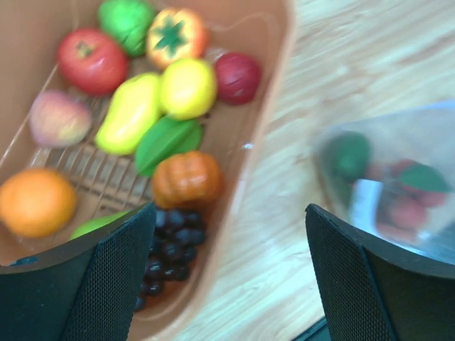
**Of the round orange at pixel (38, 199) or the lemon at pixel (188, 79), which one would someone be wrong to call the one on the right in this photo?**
The round orange

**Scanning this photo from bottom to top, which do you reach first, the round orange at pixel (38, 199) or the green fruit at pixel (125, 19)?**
The round orange

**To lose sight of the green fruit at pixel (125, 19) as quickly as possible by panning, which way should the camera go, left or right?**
Right

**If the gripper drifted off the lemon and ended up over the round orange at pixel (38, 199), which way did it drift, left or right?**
Left

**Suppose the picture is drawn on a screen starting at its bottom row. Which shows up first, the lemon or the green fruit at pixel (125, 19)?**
The lemon

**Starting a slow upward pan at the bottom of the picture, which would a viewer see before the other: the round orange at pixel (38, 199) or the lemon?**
The round orange

